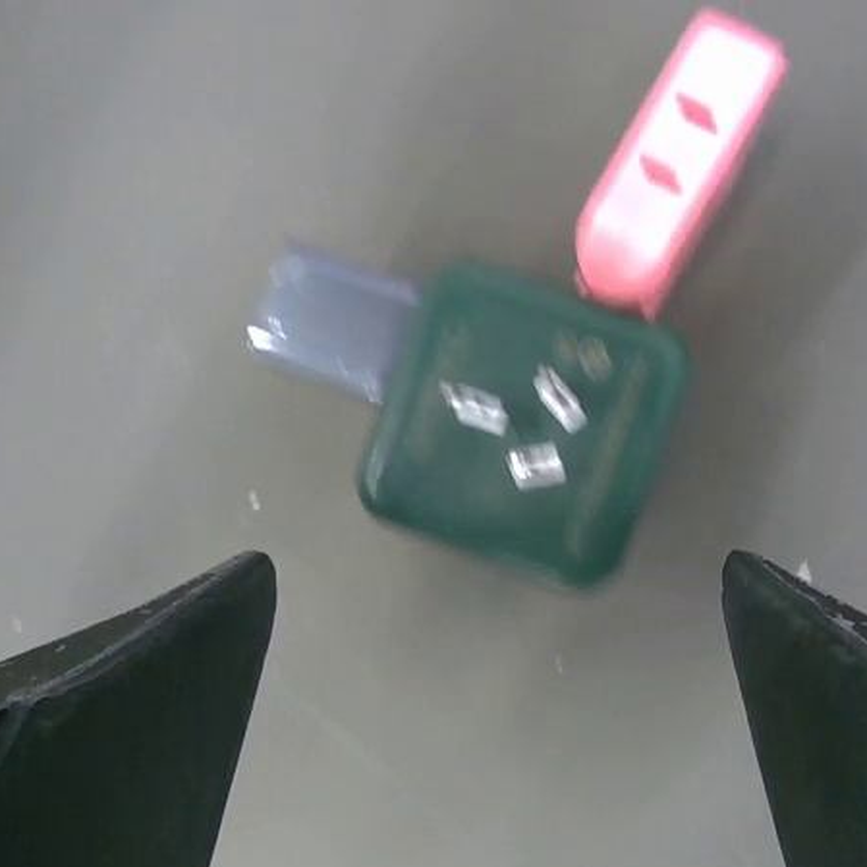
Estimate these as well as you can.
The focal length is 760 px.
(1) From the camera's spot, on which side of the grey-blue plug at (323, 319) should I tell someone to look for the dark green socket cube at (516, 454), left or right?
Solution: right
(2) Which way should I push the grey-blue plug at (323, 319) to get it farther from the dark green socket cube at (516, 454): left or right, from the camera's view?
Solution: left
